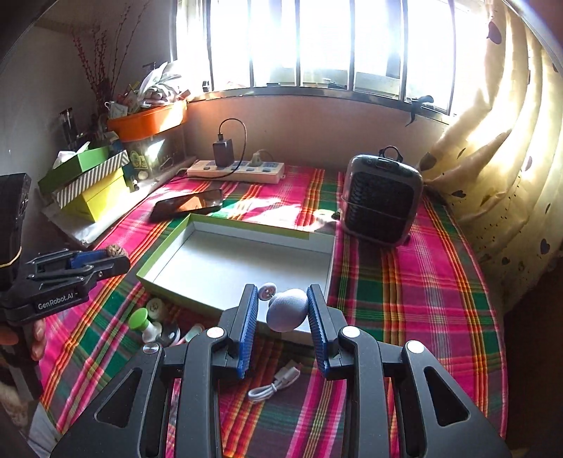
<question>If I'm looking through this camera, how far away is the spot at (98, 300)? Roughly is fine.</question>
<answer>24 cm</answer>
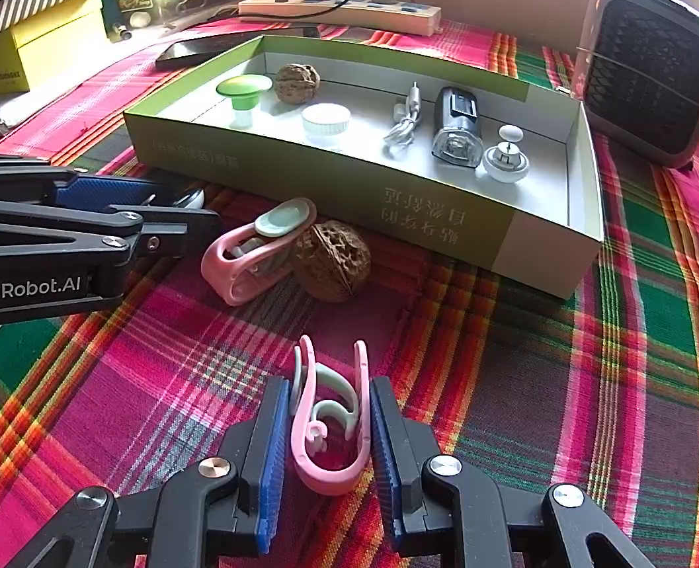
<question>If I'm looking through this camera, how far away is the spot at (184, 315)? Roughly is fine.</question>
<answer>15 cm</answer>
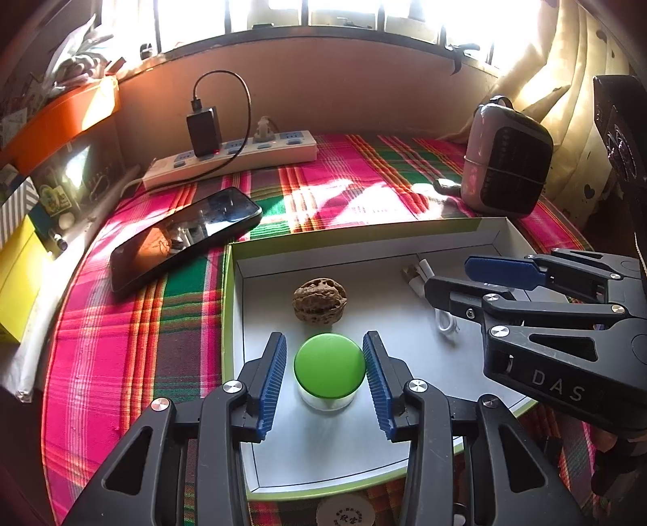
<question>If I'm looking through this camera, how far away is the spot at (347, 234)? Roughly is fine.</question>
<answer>17 cm</answer>
